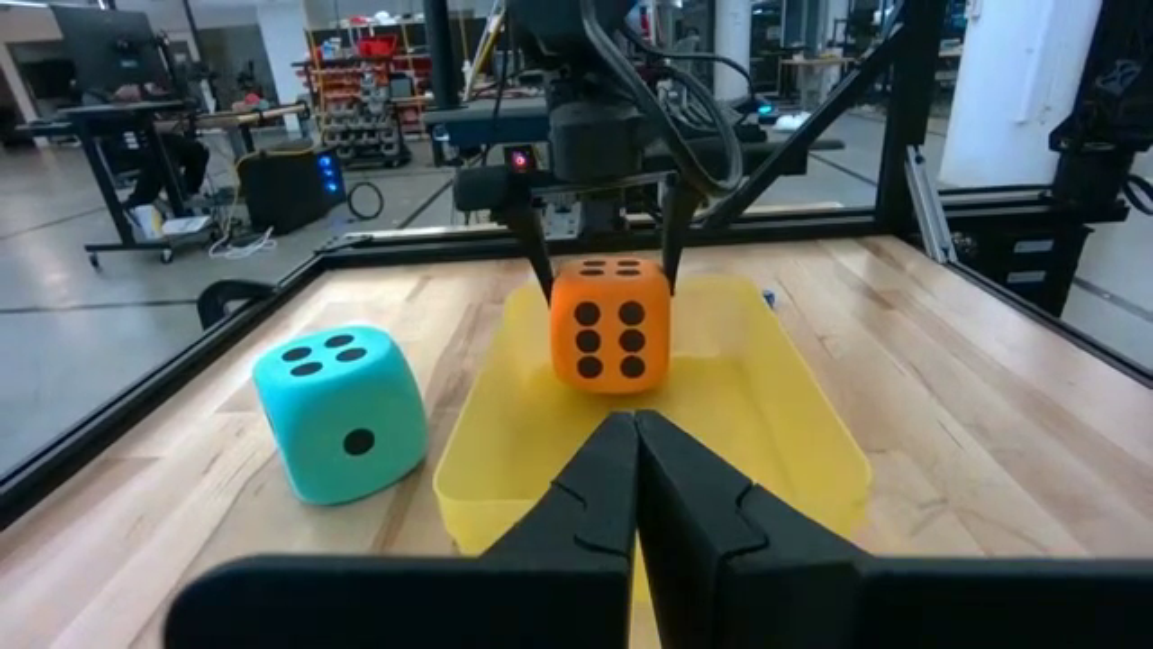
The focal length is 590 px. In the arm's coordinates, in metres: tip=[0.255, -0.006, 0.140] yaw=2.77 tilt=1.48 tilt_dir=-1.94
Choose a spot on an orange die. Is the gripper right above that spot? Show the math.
Orange die: at (609, 323)
Where the gripper would land: below the image
Gap right in the image ≈ 0.002 m
Gap up in the image ≈ 0.263 m
Image right, in the arm's axes = (cos(yaw), sin(yaw)) = (cos(2.77), sin(2.77)) = (-0.932, 0.363)
Image up, in the arm's axes = (-sin(yaw), cos(yaw)) = (-0.363, -0.932)
Move = gap right * image right + gap up * image up = 0.002 * (-0.932, 0.363) + 0.263 * (-0.363, -0.932) = (-0.097, -0.244) m
Goal = tip + move = (0.255, -0.006) + (-0.097, -0.244) = (0.158, -0.250) m
Distance to move = sqrt((-0.097)^2 + (-0.244)^2) = 0.263 m
Lined up (within 0.02 m)? 0.263 >= 0.02, so no
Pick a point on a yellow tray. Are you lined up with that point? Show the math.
Yellow tray: at (791, 433)
Where the gripper would land: below the image
Gap right in the image ≈ 0.103 m
Gap up in the image ≈ 0.194 m
Image right, in the arm's axes = (cos(yaw), sin(yaw)) = (cos(2.77), sin(2.77)) = (-0.932, 0.363)
Image up, in the arm's axes = (-sin(yaw), cos(yaw)) = (-0.363, -0.932)
Move = gap right * image right + gap up * image up = 0.103 * (-0.932, 0.363) + 0.194 * (-0.363, -0.932) = (-0.166, -0.143) m
Goal = tip + move = (0.255, -0.006) + (-0.166, -0.143) = (0.089, -0.149) m
Distance to move = sqrt((-0.166)^2 + (-0.143)^2) = 0.219 m
Lined up (within 0.02 m)? 0.219 >= 0.02, so no
